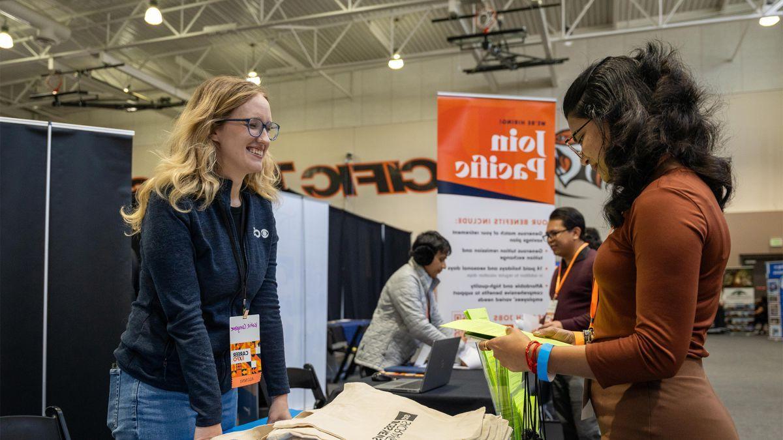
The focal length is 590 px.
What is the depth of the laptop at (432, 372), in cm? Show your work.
Edge pixels: (387, 391), (459, 338)
Physical size ≈ 33.1 cm
Apparent size = √((459 - 387)² + (391 - 338)²) = 89 px
Depth = focal length × physical size / apparent size = 590 × 33.1 / 89 = 219.4 cm
